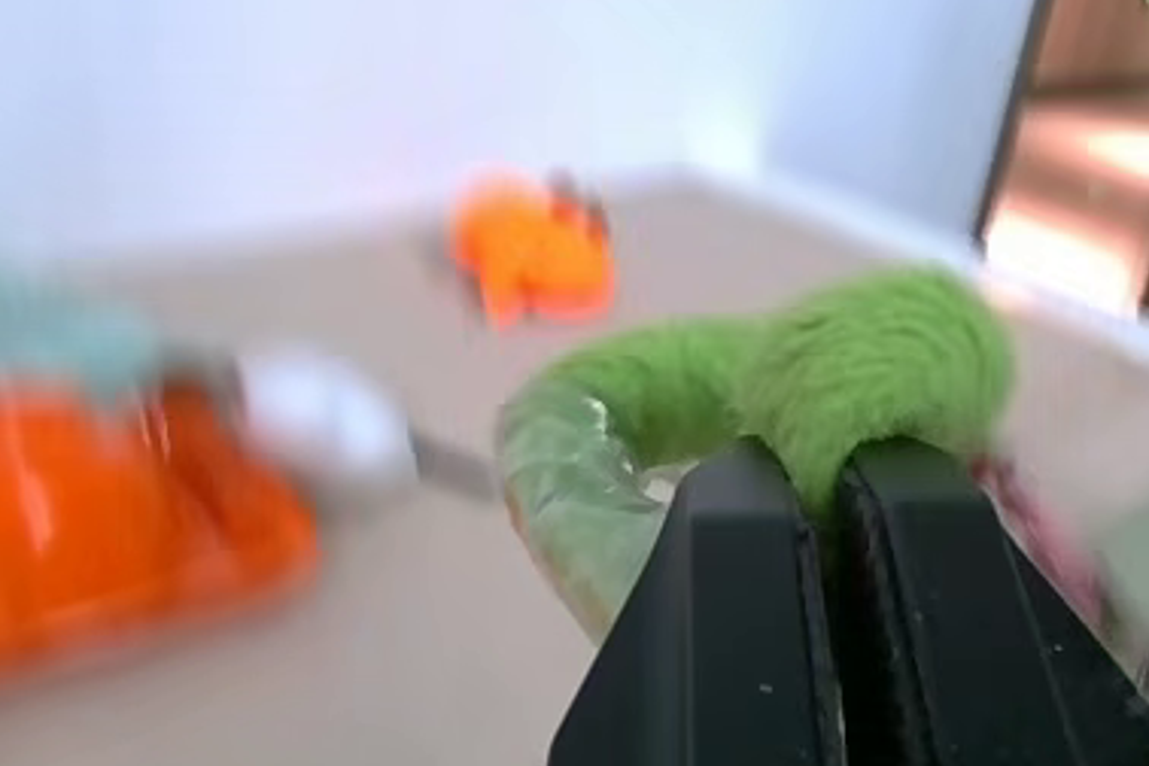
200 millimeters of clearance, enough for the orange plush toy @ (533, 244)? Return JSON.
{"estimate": true}

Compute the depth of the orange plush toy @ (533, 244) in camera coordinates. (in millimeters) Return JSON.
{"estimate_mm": 649}

